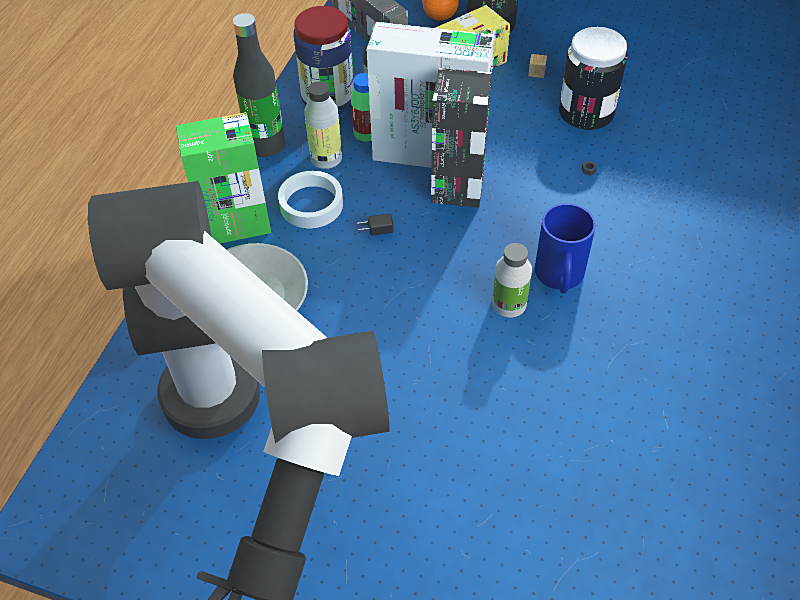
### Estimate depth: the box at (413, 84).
about 1.28 m

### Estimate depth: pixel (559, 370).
about 1.18 m

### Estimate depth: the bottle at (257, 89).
about 1.32 m

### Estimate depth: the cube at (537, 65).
about 1.51 m

